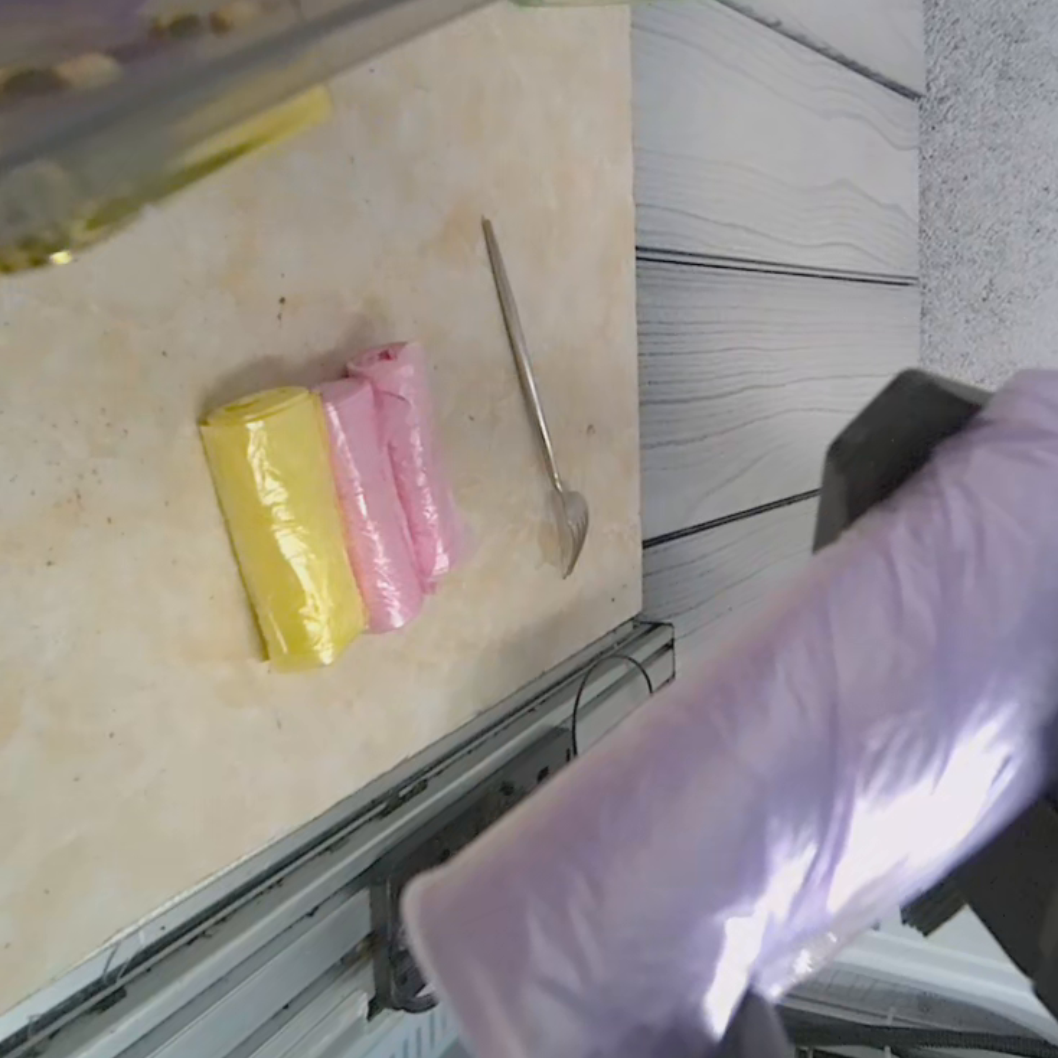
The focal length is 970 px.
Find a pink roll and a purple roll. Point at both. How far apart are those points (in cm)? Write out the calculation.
Pink roll: pixel (374, 519), depth ≈ 41.7 cm
Purple roll: pixel (633, 952), depth ≈ 7.5 cm
Gap across the image ≈ 11.2 cm
Depth gap = 41.7 − 7.5 = 34.2 cm
Distance = √(gap across the image² + depth gap²) = √(11.2² + 34.2²) = 36.0 cm
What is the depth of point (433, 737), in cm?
51.2
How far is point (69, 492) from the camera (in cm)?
30.8
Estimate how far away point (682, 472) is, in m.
0.818
